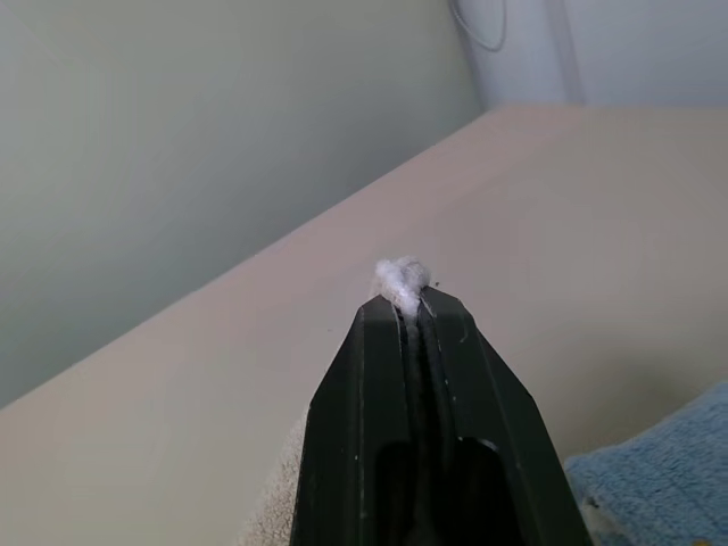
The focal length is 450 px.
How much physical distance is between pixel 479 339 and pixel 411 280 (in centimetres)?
2.3

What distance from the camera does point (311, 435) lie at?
6.2cm

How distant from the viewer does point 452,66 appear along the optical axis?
0.88m

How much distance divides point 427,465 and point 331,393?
0.02 m

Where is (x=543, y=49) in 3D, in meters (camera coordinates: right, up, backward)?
(0.303, 0.364, -0.727)

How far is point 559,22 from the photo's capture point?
0.67 metres

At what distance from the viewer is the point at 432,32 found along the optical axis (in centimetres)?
84.8

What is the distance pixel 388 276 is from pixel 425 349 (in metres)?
0.02

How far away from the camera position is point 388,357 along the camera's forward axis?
0.07 m

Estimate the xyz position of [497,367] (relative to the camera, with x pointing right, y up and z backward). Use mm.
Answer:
(22, -15, -70)

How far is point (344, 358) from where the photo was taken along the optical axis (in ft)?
0.24

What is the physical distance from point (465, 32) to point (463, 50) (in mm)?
45

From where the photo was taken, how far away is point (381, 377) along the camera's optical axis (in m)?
0.07

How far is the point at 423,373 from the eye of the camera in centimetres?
7.8

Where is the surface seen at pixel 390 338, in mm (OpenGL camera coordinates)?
(5, -11, -74)

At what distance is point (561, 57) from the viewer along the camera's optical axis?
27.94 inches
